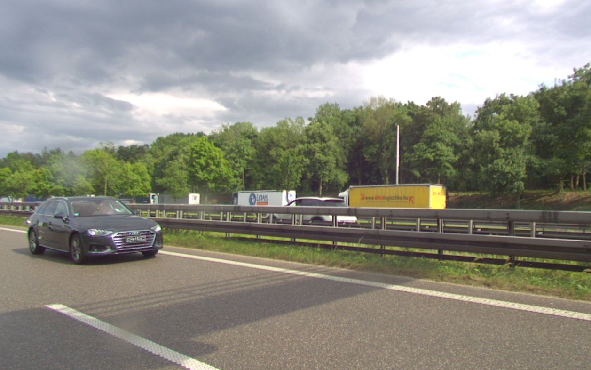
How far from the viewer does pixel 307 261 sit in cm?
977

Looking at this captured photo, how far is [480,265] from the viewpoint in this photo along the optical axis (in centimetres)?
816

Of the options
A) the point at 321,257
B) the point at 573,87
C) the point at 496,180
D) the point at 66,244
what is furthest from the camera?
the point at 573,87

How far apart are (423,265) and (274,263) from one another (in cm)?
338

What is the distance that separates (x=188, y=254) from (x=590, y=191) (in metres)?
56.0

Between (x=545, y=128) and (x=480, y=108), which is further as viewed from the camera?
(x=480, y=108)

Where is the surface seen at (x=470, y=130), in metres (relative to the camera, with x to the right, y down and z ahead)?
(23.54, -7.05, 61.28)

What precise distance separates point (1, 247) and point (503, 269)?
45.9ft

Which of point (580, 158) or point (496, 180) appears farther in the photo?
point (580, 158)

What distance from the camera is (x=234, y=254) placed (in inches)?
454

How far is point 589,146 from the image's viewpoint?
5082 centimetres

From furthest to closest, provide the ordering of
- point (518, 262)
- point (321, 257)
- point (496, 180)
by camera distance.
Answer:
point (496, 180) > point (321, 257) > point (518, 262)

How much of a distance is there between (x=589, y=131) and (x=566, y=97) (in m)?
5.12

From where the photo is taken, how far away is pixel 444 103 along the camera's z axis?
221 ft

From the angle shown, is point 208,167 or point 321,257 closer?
point 321,257

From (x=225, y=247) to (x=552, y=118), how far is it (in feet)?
171

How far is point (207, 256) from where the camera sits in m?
11.6

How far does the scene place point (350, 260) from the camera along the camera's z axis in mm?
9220

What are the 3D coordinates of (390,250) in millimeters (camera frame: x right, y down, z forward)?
(2005, 1341, 9705)

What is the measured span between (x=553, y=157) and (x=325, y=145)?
34911 mm

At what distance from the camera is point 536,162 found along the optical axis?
46734mm

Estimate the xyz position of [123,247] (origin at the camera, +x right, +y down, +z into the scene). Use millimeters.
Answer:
(-3830, 1358, 10831)

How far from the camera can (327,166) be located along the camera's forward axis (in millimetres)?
74332
